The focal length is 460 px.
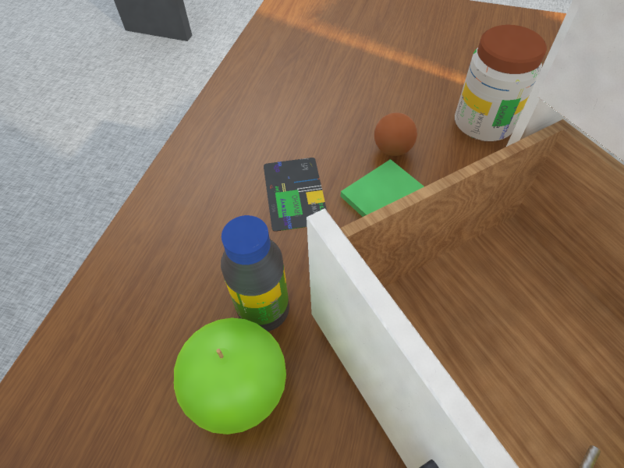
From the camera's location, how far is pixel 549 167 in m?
0.352

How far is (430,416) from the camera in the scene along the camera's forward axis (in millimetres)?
215

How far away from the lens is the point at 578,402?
12.64 inches

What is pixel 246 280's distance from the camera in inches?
11.87

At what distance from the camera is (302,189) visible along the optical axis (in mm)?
450

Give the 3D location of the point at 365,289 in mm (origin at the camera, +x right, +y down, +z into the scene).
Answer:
(27, 28, 230)

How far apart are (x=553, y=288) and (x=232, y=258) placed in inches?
10.30

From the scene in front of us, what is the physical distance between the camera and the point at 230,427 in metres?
0.286

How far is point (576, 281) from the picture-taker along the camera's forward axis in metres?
0.374

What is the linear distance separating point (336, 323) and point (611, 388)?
20.5 cm

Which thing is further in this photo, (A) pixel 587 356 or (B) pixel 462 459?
(A) pixel 587 356

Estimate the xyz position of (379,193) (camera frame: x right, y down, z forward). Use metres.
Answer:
(0.064, -0.039, 0.436)

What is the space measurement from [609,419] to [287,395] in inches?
8.84

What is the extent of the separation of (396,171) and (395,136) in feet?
0.112

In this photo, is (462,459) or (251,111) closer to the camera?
(462,459)

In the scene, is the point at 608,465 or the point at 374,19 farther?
the point at 374,19

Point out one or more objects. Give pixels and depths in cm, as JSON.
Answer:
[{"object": "card", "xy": [292, 193], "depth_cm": 44.8}, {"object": "bottle", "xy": [254, 272], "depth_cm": 29.9}, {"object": "ball", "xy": [395, 134], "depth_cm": 44.1}, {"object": "jar", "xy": [499, 82], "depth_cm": 41.8}]

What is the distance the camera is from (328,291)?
0.285 m
